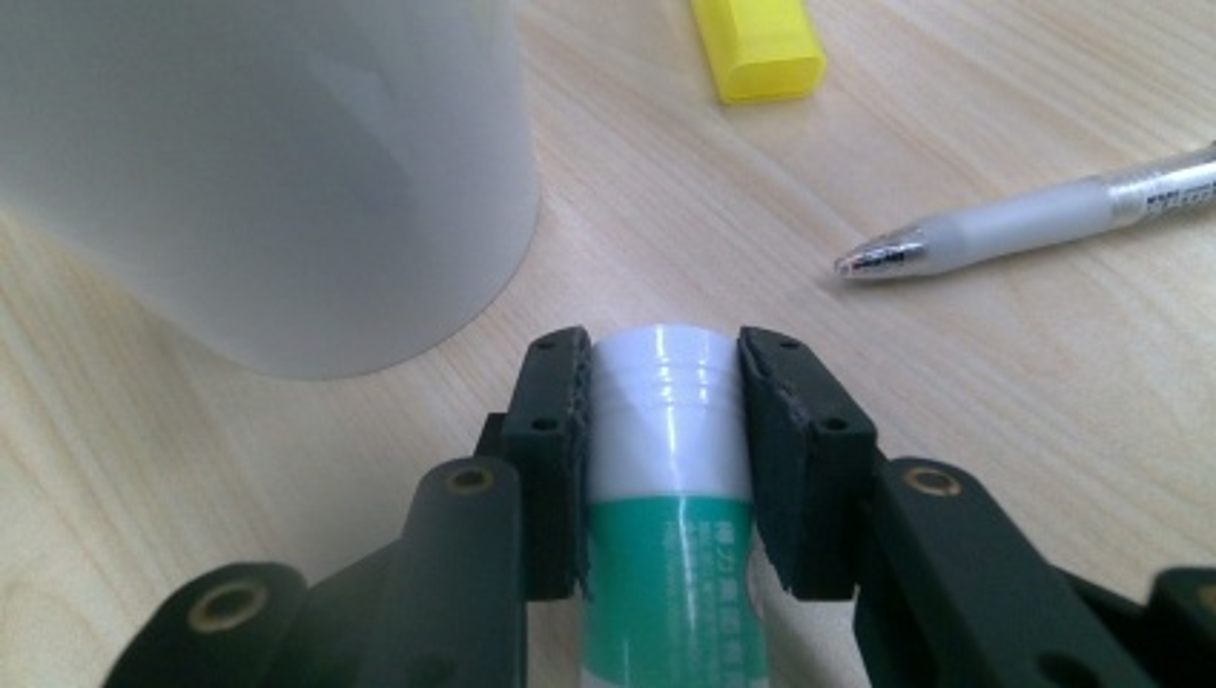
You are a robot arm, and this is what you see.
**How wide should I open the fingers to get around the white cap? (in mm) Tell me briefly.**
roughly 21 millimeters

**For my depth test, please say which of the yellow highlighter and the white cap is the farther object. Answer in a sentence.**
That would be the yellow highlighter.

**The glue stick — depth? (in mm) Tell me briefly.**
Roughly 71 millimeters.

